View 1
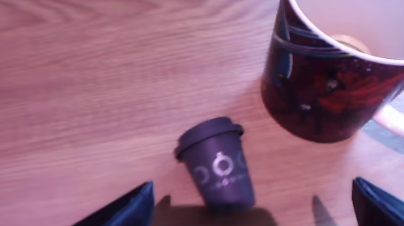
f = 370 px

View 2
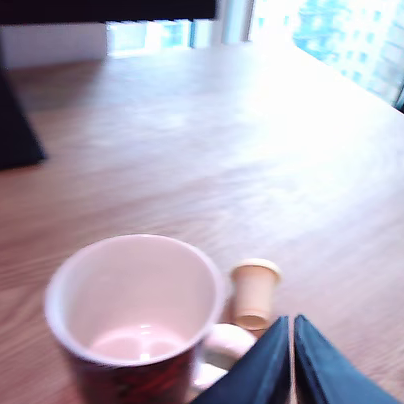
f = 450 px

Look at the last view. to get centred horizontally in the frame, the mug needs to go right.
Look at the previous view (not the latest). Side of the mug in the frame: right.
